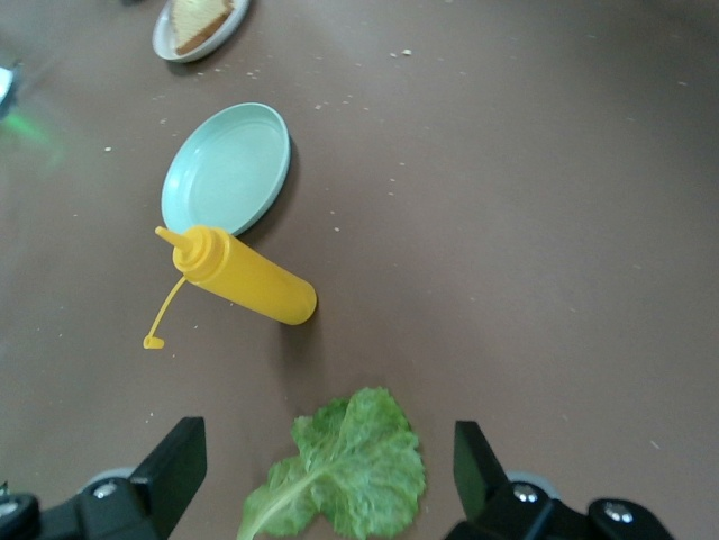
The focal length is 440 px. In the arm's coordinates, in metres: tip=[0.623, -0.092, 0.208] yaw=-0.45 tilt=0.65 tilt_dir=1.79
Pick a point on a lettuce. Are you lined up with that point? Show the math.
Lettuce: at (355, 473)
Where the gripper would land, going straight down: (461, 436)
Gap right in the picture ≈ -0.084 m
Gap up in the picture ≈ -0.026 m
Picture right, in the arm's axes = (cos(yaw), sin(yaw)) = (cos(-0.45), sin(-0.45)) = (0.900, -0.435)
Picture up, in the arm's axes = (-sin(yaw), cos(yaw)) = (0.435, 0.900)
Move = gap right × picture right + gap up × picture up = -0.084 × (0.900, -0.435) + (-0.026) × (0.435, 0.900) = (-0.087, 0.013) m
Target = tip + move = (0.623, -0.092) + (-0.087, 0.013) = (0.536, -0.079) m
Length of the move = √((-0.087)² + 0.013²) = 0.088 m
Lined up (within 0.02 m)? 0.088 ≥ 0.02, so no
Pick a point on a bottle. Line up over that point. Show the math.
Bottle: at (210, 258)
Where the gripper would land, going straight down: (461, 436)
Gap right in the picture ≈ -0.134 m
Gap up in the picture ≈ 0.122 m
Picture right, in the arm's axes = (cos(yaw), sin(yaw)) = (cos(-0.45), sin(-0.45)) = (0.900, -0.435)
Picture up, in the arm's axes = (-sin(yaw), cos(yaw)) = (0.435, 0.900)
Move = gap right × picture right + gap up × picture up = -0.134 × (0.900, -0.435) + 0.122 × (0.435, 0.900) = (-0.068, 0.168) m
Target = tip + move = (0.623, -0.092) + (-0.068, 0.168) = (0.555, 0.076) m
Length of the move = √((-0.068)² + 0.168²) = 0.181 m
Lined up before the move (within 0.02 m)? 0.181 ≥ 0.02, so no
